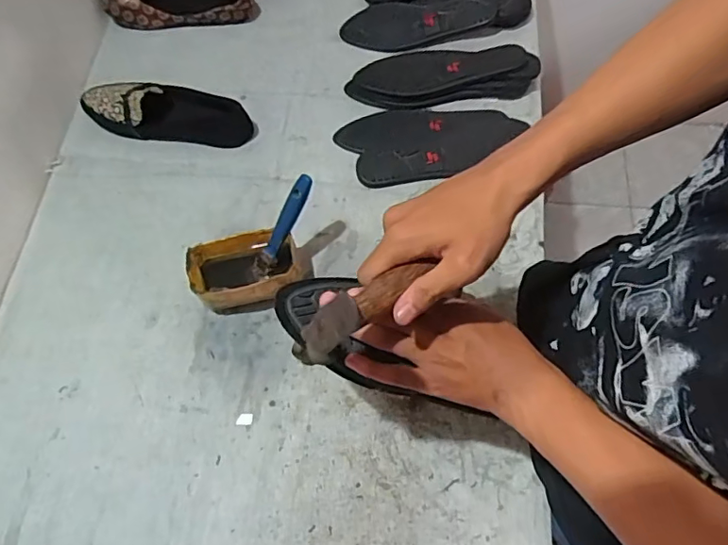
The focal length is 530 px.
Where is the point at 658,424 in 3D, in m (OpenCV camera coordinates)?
(0.167, 0.086, 0.295)

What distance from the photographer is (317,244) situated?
70.9cm

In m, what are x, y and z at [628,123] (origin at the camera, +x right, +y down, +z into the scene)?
(0.186, -0.105, 0.368)

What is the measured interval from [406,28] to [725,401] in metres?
0.74

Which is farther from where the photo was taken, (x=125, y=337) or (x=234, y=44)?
(x=234, y=44)

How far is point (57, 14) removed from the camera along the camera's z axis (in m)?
0.81

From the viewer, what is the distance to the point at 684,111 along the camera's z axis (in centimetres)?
37.2

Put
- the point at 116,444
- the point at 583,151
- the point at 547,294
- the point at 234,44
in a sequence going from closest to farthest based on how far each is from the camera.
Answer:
1. the point at 583,151
2. the point at 547,294
3. the point at 116,444
4. the point at 234,44

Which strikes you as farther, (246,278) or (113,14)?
(113,14)

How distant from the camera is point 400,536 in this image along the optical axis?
1.830 feet

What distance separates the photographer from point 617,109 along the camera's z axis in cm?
36.4

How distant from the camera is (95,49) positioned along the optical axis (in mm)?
882

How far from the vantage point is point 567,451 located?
14.10 inches

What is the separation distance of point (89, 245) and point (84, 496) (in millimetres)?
314

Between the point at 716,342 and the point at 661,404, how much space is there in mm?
48

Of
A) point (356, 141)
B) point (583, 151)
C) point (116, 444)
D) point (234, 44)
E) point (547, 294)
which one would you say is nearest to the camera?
point (583, 151)

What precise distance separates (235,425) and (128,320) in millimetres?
201

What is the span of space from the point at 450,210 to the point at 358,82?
49.1 centimetres

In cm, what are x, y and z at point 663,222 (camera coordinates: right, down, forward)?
(21.8, -3.6, 37.9)

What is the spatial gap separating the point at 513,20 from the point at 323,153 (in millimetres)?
368

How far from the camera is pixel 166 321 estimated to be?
2.244 ft

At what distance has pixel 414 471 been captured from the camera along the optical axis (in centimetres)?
58.3
